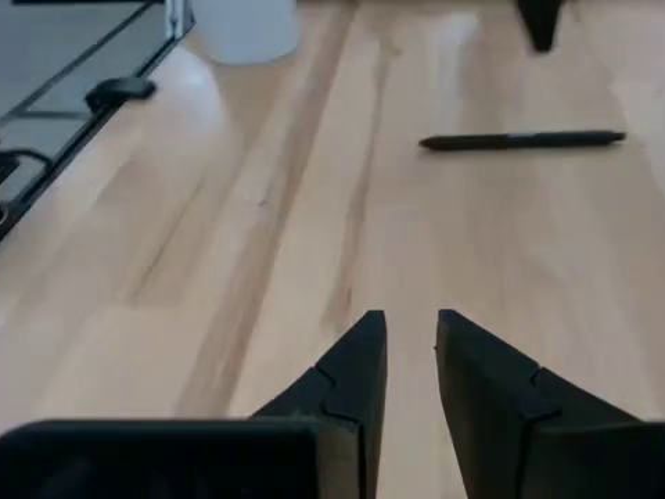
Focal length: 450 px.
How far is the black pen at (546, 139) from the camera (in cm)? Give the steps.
Real size ~ 14.3 cm
Edge pixels: (420, 144), (624, 137)
Size in pixels = sqrt((624 - 420)**2 + (144 - 137)**2) = 204 px
Distance = focal length * real size / size in pixels = 450 * 14.3 / 204 = 31.5 cm
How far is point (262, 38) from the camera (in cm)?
41.6
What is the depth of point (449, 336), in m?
0.09
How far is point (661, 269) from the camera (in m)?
0.24
